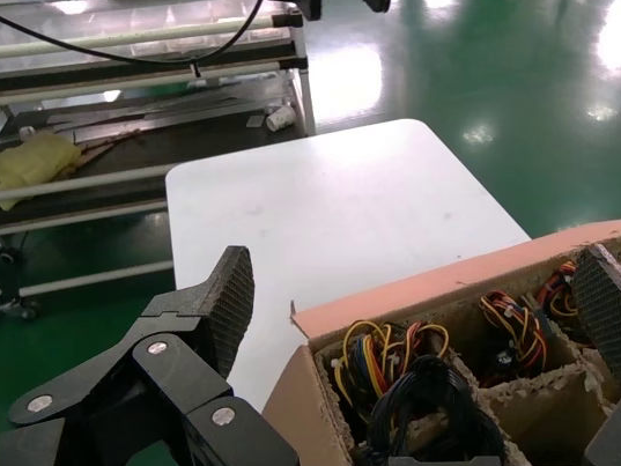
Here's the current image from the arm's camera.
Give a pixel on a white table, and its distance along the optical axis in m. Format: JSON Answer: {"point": [326, 204], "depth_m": 1.0}
